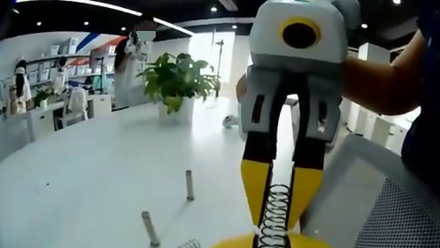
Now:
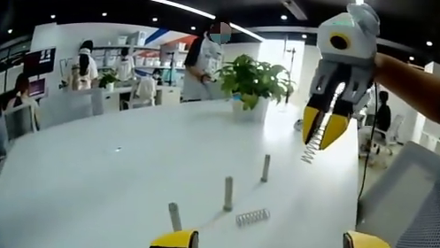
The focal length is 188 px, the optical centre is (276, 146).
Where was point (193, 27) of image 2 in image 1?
[123, 28]
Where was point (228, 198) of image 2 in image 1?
[152, 234]
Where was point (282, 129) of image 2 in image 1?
[212, 127]
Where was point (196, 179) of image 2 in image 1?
[121, 210]
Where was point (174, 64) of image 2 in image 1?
[105, 69]
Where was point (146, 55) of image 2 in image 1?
[78, 63]
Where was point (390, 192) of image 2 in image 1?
[335, 194]
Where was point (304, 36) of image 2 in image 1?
[234, 27]
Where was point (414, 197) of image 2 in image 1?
[364, 199]
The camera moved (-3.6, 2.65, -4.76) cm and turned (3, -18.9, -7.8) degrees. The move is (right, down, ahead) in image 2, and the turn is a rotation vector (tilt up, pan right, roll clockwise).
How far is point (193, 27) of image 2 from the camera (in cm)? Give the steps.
In image 1: (123, 28)
Lens distortion: too large to triangulate
Depth ≈ 412.7 cm
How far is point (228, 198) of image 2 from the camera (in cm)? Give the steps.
In image 1: (152, 234)
Lens distortion: too large to triangulate
Depth ≈ 27.2 cm
